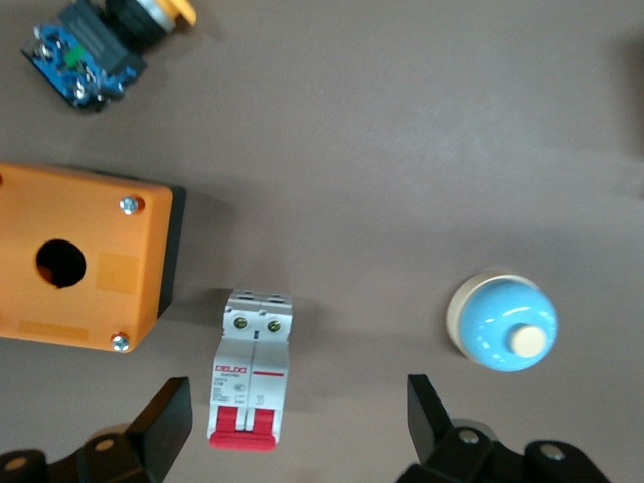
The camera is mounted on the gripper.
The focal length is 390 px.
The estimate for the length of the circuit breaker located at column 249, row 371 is 82 millimeters.
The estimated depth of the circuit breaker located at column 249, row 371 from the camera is 186 millimeters.
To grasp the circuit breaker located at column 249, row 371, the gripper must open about 35 millimeters.
